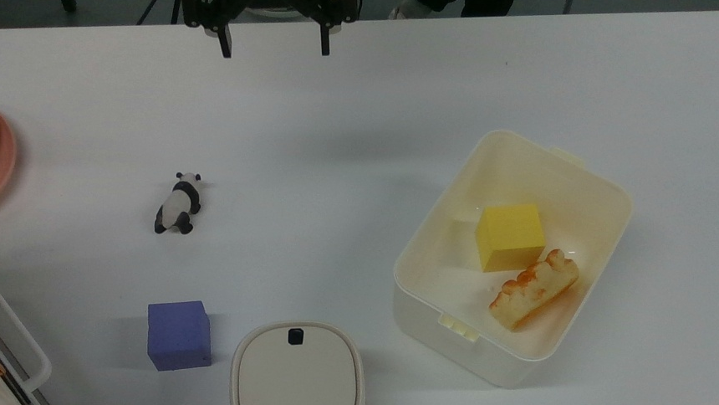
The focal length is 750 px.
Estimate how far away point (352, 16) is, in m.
0.66
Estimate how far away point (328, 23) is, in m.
0.66
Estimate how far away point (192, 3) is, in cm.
63.7
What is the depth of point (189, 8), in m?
0.64
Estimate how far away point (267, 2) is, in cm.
63.9
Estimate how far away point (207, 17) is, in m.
0.66
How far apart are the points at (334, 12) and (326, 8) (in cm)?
1.0
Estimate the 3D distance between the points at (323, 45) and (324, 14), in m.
0.04
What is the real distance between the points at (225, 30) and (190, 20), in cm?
3.9
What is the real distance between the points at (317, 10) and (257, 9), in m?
0.05
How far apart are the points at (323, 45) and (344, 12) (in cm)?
4.9
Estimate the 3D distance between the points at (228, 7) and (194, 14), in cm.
3.4
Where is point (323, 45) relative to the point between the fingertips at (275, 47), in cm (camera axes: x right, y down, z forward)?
4.6, 0.4, -1.7
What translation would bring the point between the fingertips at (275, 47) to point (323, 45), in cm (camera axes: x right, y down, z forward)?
4.6, 0.4, -1.7
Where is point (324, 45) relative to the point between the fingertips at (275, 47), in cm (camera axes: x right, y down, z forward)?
4.7, 0.4, -1.7
